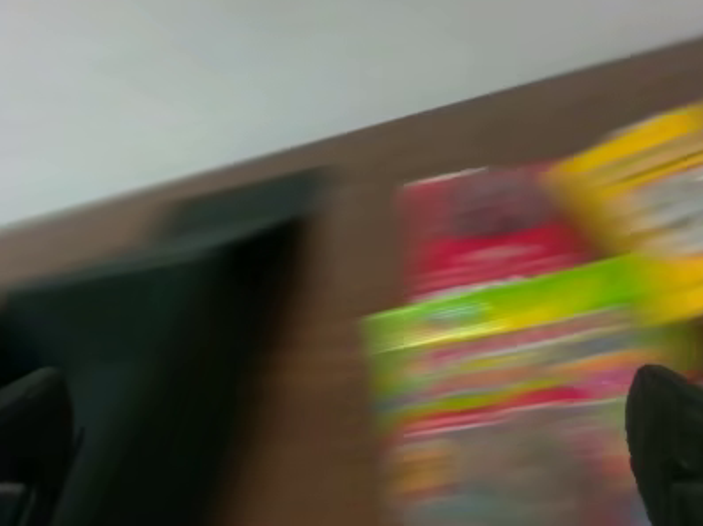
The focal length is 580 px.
Q1. To get my fingers lined up with the red packet at pixel 494,236, which way and how far do I move sideways in millimeters?
A1. right: 93

Q2. How far must the jaws travel forward to reach the level of the red packet at pixel 494,236 in millimeters? Just the number.
A2. 243

